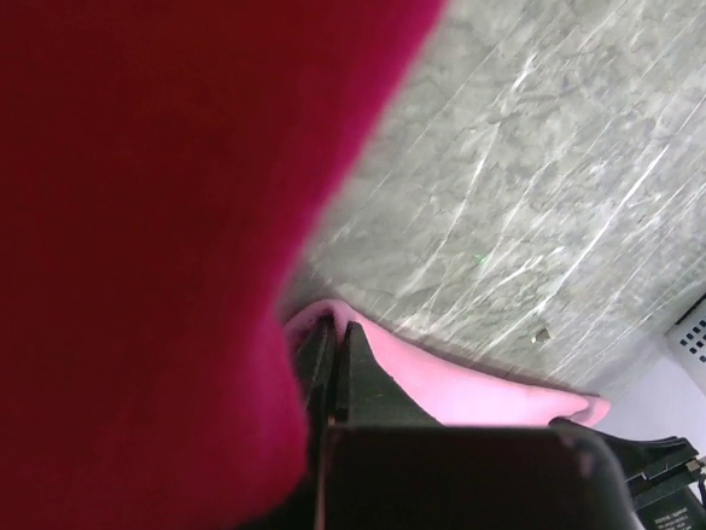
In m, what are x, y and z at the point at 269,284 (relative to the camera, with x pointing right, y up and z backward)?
(-0.020, -0.005, -0.116)

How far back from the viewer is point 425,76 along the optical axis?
0.111 meters

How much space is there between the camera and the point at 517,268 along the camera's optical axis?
20.7cm

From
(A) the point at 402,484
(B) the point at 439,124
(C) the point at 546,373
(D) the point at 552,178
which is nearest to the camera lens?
(A) the point at 402,484

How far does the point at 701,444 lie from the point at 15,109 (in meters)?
0.928

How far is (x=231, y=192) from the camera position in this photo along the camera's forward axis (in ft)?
0.285

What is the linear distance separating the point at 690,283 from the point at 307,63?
517 millimetres

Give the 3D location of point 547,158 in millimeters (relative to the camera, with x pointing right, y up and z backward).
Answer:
(68, 37, -163)

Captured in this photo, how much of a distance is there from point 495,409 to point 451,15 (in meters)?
0.267

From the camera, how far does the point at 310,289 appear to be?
137 millimetres

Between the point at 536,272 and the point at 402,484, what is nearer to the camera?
the point at 402,484

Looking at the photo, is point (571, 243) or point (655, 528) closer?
point (571, 243)

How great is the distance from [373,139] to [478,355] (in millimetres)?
168

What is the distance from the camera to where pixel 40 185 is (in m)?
0.070

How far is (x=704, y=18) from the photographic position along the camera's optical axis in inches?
6.41

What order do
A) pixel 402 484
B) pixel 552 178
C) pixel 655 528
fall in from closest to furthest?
pixel 402 484 < pixel 552 178 < pixel 655 528

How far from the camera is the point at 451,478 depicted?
31 mm

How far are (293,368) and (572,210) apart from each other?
15.4cm

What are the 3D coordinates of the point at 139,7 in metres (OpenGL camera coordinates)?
(-0.029, 0.035, -0.066)

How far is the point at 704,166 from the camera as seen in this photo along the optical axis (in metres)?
0.261

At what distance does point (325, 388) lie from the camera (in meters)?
0.095

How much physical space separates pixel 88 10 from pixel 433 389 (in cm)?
20.7

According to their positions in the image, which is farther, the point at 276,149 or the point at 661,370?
the point at 661,370
